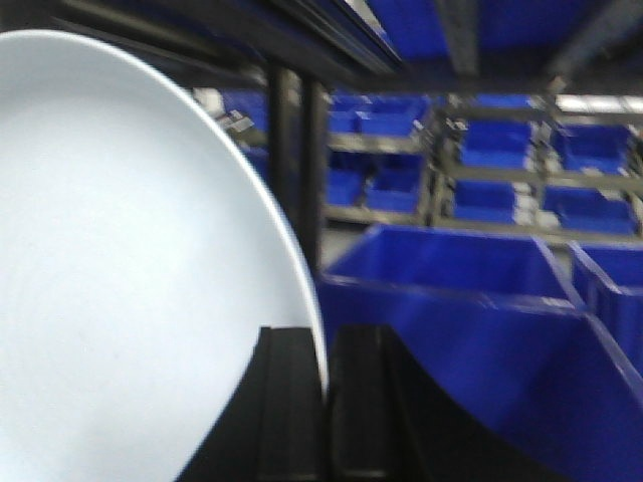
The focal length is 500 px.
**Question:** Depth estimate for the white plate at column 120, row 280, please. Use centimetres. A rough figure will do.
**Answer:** I'd estimate 15 cm.

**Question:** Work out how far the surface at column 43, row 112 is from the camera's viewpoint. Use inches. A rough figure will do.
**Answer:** 6 in or so.

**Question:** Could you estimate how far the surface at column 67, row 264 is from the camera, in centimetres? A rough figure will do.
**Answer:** 16 cm, roughly.

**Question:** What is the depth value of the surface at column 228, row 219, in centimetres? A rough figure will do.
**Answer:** The surface at column 228, row 219 sits about 14 cm away.

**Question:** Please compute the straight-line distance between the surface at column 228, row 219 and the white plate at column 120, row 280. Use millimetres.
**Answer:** I'd say 43 mm.

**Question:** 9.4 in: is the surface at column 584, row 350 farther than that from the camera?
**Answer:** yep

